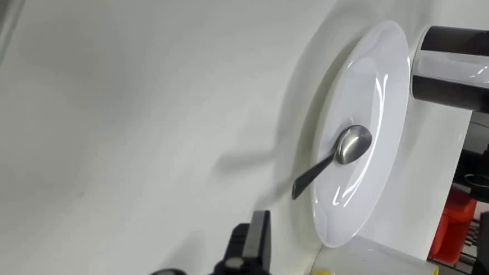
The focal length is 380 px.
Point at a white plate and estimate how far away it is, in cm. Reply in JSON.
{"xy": [366, 100], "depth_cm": 32.8}
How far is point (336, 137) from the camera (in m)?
0.297
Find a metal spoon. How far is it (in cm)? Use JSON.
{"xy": [354, 140], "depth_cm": 30.6}
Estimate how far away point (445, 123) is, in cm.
74.0
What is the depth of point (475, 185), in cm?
211.6
